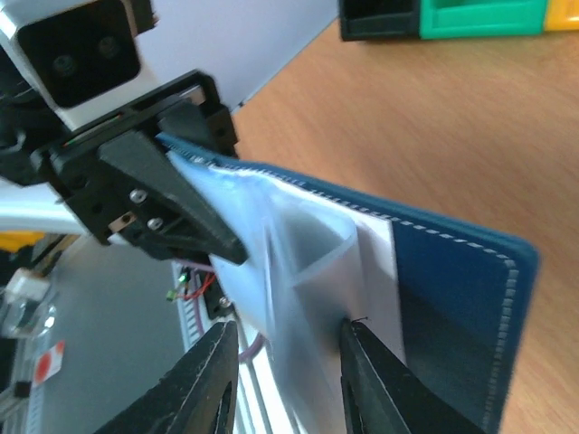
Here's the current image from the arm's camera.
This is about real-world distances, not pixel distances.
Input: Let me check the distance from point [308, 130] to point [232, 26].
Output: 25.0 centimeters
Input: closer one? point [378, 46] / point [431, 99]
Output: point [431, 99]
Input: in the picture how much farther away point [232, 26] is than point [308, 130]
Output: 9.7 centimeters
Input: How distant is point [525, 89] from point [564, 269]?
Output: 17.8 centimeters
